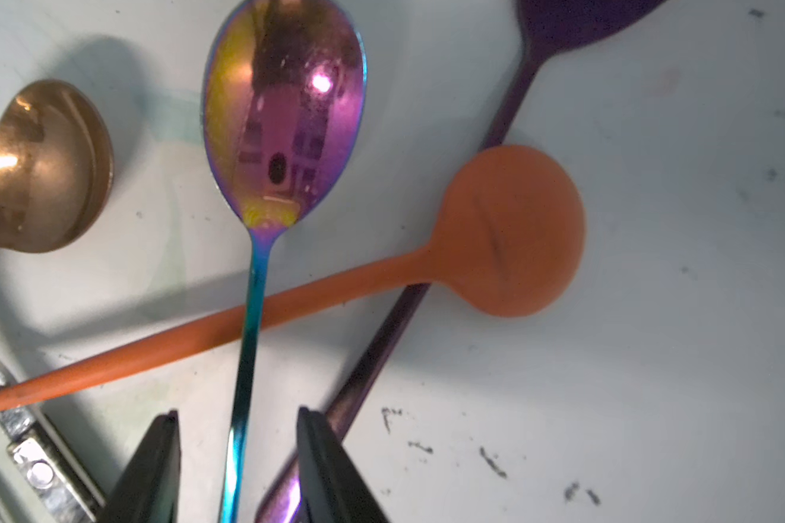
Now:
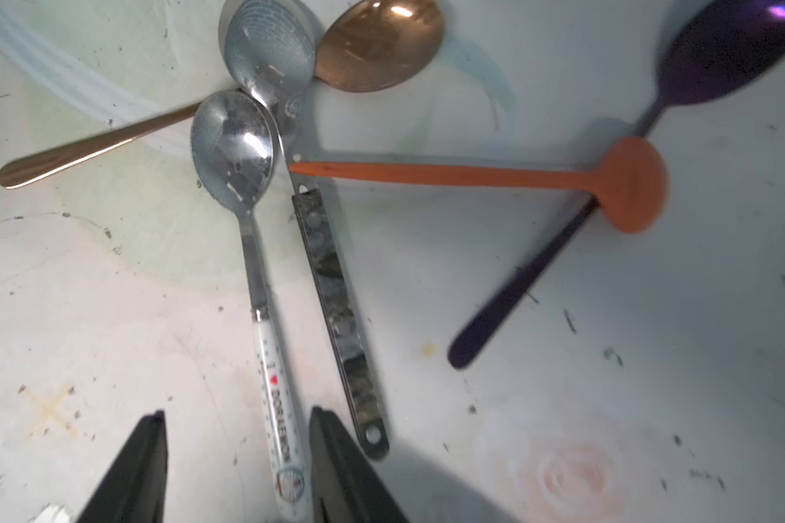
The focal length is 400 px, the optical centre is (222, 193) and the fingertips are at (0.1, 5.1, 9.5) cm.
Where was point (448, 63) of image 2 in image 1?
[173, 141]
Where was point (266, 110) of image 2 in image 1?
out of view
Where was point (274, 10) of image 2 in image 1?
out of view
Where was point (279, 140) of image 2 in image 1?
out of view
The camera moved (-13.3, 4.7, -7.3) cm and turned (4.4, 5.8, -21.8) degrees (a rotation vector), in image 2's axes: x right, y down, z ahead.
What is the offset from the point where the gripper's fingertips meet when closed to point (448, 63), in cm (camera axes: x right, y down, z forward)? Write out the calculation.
Same point in image 1: (173, 141)
Lens distortion: small
Without the rotation = (173, 141) rotated by (-4.4, -5.8, 21.8) degrees = (150, 149)
Shift in x = 150 - 448 = -298 px
Pixels from centre = 150 - 222 = -72 px
Depth = (focal length × move right - pixels from centre × move ahead) / shift = (400 × (-13.3) - (-72) × (-7.3)) / (-298) = (-5320 - 525.6) / (-298) = -5845.6 / (-298) = 19.6 cm
Right of the camera ≈ 11.1 cm
Down from the camera ≈ -6.0 cm
Offset = (right, down, depth) - fingertips = (11.1, -6.0, 19.6) - (0.1, 5.1, 9.5) = (11.0, -11.1, 10.1) cm
Between the fingers? no
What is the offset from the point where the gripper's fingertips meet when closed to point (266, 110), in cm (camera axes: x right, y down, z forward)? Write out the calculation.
Same point in image 1: out of view, so can't triangulate
Estimated depth ≈ 18.4 cm
Right of the camera ≈ 2.0 cm
Down from the camera ≈ -3.6 cm
Offset = (right, down, depth) - fingertips = (2.0, -3.6, 18.4) - (0.1, 5.1, 9.5) = (1.9, -8.7, 8.9) cm
Between the fingers? no
